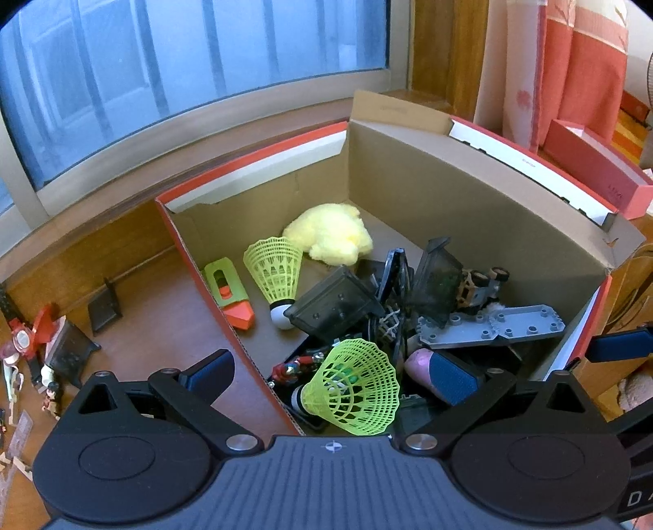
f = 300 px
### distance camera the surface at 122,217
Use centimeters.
30.2 centimeters

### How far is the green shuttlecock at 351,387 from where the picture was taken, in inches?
8.6 inches

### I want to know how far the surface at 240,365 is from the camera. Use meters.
0.266 meters

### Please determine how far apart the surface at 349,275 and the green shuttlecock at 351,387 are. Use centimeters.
8.4 centimeters

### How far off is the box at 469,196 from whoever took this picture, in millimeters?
267 millimeters

